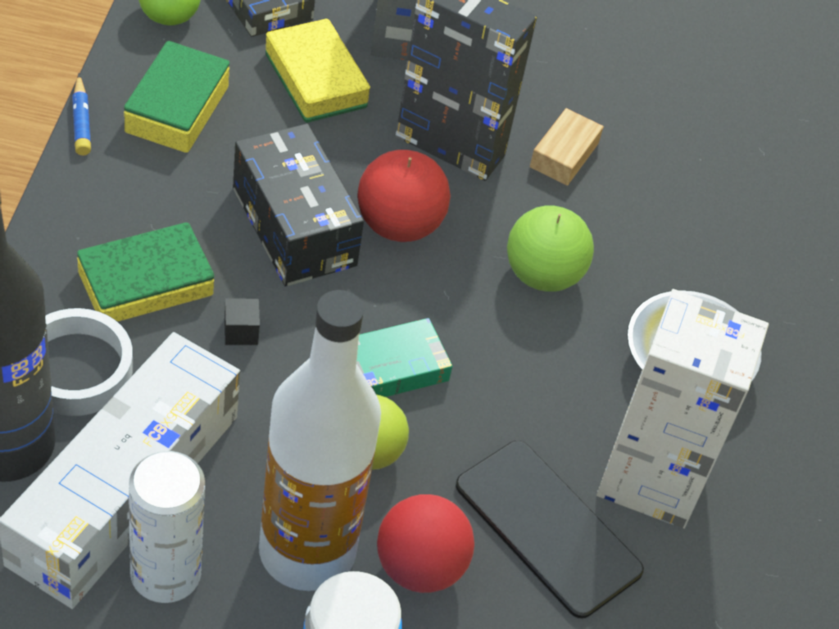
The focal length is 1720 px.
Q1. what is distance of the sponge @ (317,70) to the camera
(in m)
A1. approximately 1.63 meters

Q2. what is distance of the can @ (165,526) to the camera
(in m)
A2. approximately 1.20 meters

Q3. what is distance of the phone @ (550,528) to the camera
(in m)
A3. approximately 1.37 meters

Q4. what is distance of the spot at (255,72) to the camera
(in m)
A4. approximately 1.66 meters

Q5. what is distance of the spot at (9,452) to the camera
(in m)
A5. approximately 1.31 meters

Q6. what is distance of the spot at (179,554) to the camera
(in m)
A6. approximately 1.24 meters

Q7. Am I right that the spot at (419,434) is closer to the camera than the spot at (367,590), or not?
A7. no

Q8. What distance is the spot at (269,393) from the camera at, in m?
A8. approximately 1.43 meters

